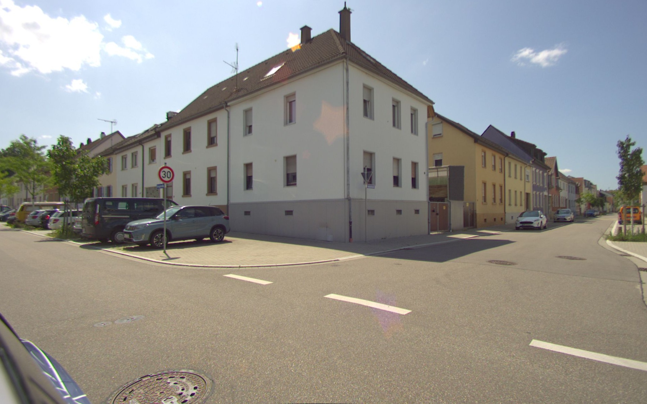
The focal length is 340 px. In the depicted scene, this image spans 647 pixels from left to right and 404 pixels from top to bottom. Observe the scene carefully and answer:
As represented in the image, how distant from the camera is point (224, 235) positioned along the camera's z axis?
14874 mm

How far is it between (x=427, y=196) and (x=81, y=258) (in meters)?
17.0

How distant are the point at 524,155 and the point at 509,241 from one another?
31.7 m

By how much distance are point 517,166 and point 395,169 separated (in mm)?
26229

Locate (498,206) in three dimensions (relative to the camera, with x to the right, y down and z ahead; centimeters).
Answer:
(1676, 49, 3131)

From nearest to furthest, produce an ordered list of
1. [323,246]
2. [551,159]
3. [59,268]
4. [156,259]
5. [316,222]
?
[59,268] < [156,259] < [323,246] < [316,222] < [551,159]

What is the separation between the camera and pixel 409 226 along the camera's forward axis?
18.2 m

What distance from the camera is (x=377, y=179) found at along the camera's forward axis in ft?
53.0

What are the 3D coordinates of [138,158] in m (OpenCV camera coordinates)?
(-16.15, -3.72, 30.17)

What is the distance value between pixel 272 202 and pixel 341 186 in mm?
4641

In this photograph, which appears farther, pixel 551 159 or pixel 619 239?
pixel 551 159

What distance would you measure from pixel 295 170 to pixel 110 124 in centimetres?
3272

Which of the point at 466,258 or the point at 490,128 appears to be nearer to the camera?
the point at 466,258

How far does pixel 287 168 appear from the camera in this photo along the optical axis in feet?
56.0

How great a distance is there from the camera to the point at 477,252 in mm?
11965

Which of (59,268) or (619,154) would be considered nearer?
(59,268)

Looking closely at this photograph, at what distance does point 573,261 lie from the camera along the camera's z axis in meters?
9.92

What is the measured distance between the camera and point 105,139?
48.0 m

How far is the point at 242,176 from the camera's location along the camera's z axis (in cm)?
1939

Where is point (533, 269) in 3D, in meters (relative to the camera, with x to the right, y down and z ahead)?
(5.56, 1.74, 8.69)

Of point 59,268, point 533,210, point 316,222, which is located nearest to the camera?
point 59,268

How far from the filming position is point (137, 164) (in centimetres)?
3025

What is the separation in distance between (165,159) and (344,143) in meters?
17.6
